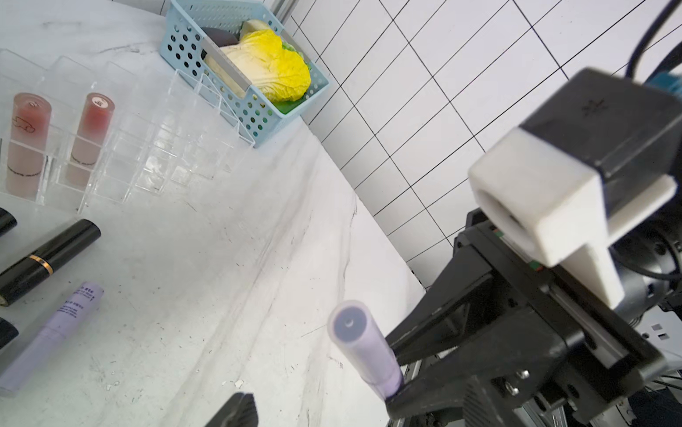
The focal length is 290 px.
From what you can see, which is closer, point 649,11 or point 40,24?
point 40,24

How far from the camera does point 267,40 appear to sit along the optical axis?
0.544 meters

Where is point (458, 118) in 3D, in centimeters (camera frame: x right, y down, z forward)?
(24.3, -18.0, 62.2)

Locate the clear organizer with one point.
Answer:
[163,151]

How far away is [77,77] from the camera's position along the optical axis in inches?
13.80

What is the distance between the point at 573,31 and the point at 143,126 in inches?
26.54

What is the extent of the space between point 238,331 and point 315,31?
2.137 ft

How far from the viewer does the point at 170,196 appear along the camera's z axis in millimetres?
351

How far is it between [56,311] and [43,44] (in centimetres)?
29.4

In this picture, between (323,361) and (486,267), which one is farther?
(323,361)

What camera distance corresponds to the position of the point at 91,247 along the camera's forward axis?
0.879 feet

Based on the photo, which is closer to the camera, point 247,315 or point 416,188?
point 247,315

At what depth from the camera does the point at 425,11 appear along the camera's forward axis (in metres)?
0.605

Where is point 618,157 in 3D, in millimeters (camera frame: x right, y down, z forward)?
(72, -13, 77)

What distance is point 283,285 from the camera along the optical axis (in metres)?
0.400

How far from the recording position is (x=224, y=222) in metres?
0.386

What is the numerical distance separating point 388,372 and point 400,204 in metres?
0.616

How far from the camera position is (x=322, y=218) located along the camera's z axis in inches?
21.65
